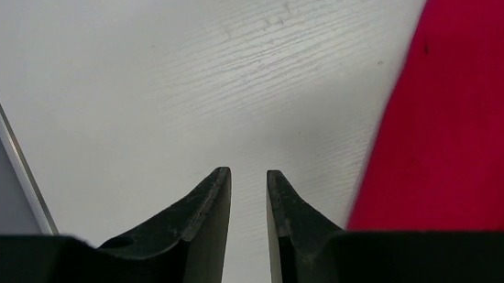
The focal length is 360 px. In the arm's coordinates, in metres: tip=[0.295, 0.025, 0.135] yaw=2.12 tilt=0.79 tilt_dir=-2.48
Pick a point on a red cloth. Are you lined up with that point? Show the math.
Red cloth: pixel (465, 155)
Going straight down, the gripper lands at: (272, 142)
Error right in the image: about 0.135 m
Error up in the image: about -0.005 m
Image right, in the arm's axes = (cos(yaw), sin(yaw)) = (cos(2.12), sin(2.12)) = (-0.522, 0.853)
Image up, in the arm's axes = (-sin(yaw), cos(yaw)) = (-0.853, -0.522)
Move = error right * image right + error up * image up = 0.135 * (-0.522, 0.853) + (-0.005) * (-0.853, -0.522) = (-0.066, 0.118) m
Goal = tip + move = (0.295, 0.025) + (-0.066, 0.118) = (0.229, 0.143) m
Distance to move = sqrt((-0.066)^2 + 0.118^2) = 0.135 m
Lined up (within 0.02 m)? 0.135 >= 0.02, so no
